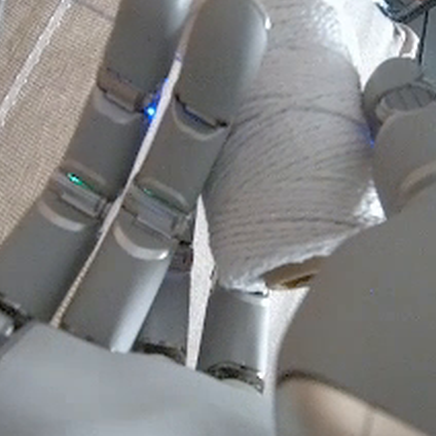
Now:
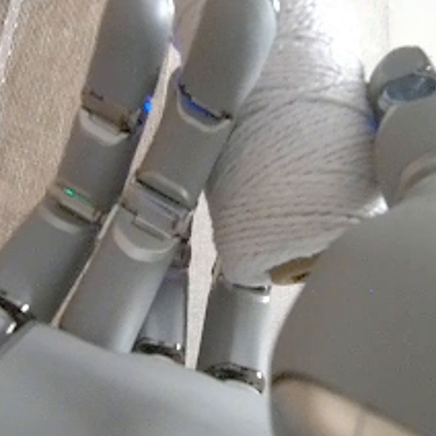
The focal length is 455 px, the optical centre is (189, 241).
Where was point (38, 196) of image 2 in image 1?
[4, 223]
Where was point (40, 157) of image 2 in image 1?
[14, 192]
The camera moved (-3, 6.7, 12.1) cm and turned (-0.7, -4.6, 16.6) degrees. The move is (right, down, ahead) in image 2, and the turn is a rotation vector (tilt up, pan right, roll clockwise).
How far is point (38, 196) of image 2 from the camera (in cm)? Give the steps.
In image 1: (4, 223)
Lens distortion: small
Without the rotation = (4, 223) rotated by (0.7, 4.6, -16.6) degrees = (47, 265)
Parallax in y = 265 - 196 = 69 px
Pixels from centre = 265 - 241 = 24 px
Depth = (focal length * move down - pixels from centre * move ahead) / parallax = (455 * 6.7 - 24 * 12.1) / 69 = (3048.5 - 290.4) / 69 = 2758.1 / 69 = 40.0 cm
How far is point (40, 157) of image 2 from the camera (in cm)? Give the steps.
In image 1: (14, 192)
Lens distortion: small, but non-square pixels can throw off triangulation
Depth by eye: about 41.7 cm
